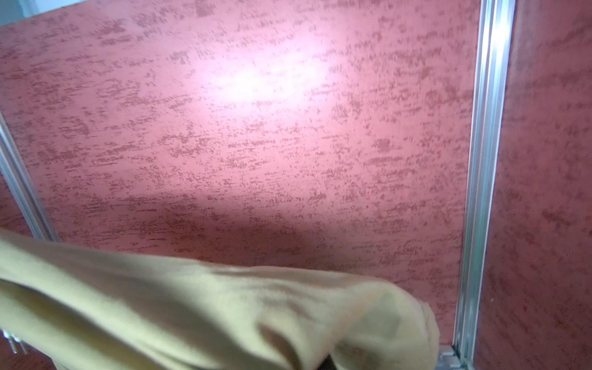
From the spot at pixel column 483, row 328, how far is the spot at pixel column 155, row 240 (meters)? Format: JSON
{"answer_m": 0.916}
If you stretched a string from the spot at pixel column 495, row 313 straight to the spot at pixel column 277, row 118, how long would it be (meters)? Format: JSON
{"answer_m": 0.663}
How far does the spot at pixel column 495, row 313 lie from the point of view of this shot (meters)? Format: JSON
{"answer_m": 0.486}
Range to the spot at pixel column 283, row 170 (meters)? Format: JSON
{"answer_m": 0.510}
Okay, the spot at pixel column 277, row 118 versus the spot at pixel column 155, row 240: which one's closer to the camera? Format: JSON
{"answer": "spot at pixel column 277, row 118"}
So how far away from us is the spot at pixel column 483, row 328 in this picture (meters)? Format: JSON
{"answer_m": 0.530}
